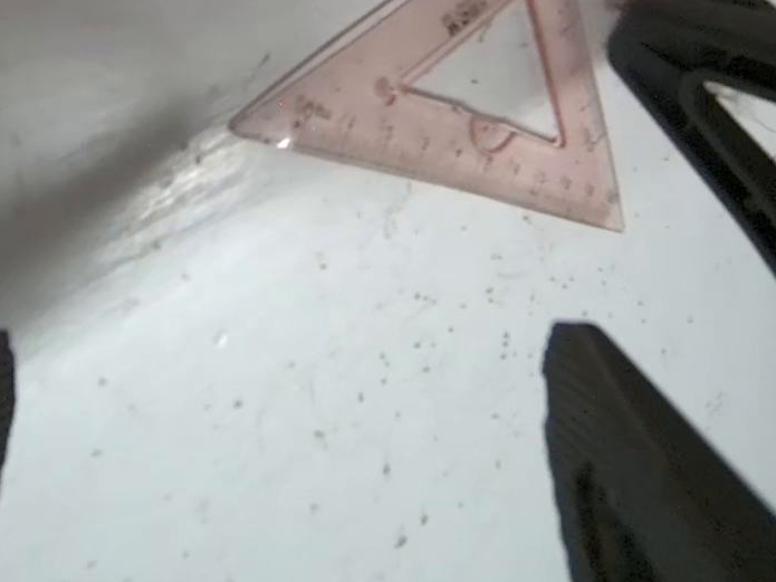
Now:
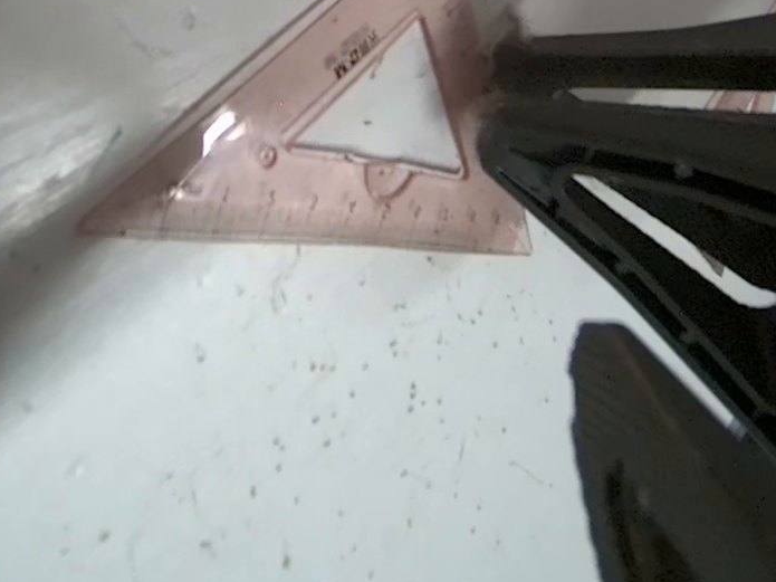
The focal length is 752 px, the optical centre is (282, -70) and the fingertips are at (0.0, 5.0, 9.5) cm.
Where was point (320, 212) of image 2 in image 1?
[430, 154]
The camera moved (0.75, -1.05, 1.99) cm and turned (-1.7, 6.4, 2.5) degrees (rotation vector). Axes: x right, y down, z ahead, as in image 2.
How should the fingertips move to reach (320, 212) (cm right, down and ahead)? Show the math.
In image 1: (430, 154)
Lens distortion: small
With the camera's turn undone = (430, 154) rotated by (1.7, -6.4, -2.5) degrees = (352, 122)
Disparity in y = 122 - 212 = -90 px
Pixels from centre = 122 - (-70) = 192 px
Depth = (focal length × move down - pixels from centre × move ahead) / disparity = (752 × (-1.05) - 192 × 1.99) / (-90) = (-789.6 - 382.08) / (-90) = -1171.68 / (-90) = 13.0 cm
Right of the camera ≈ 0.7 cm
Down from the camera ≈ 4.6 cm
From the fingertips = (right, down, depth) - fingertips = (0.7, 4.6, 13.0) - (0.0, 5.0, 9.5) = (0.7, -0.4, 3.5) cm
Would closing now pinch that exact spot? no
